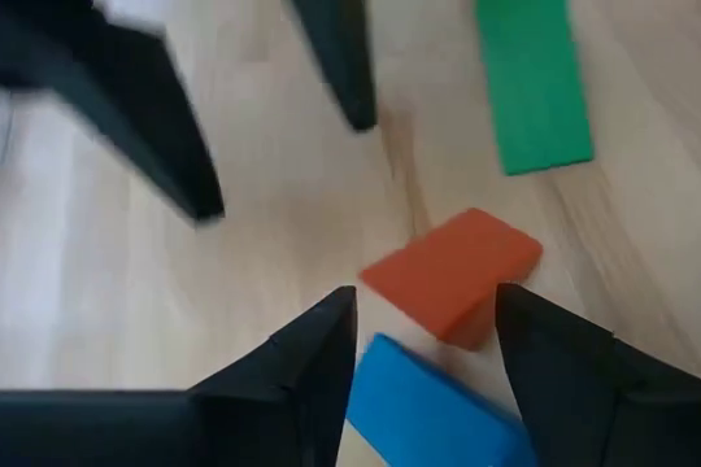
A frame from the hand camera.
> Is the orange-red wedge seen at x=456, y=275 located left of the jaws in this frame?
No
> The location of the orange-red wedge seen at x=456, y=275: how do I move the blue wedge seen at x=422, y=409 there, using the camera's left/right, up/down and forward/back?
0.4 in to the right, 1.4 in up and 0.4 in forward
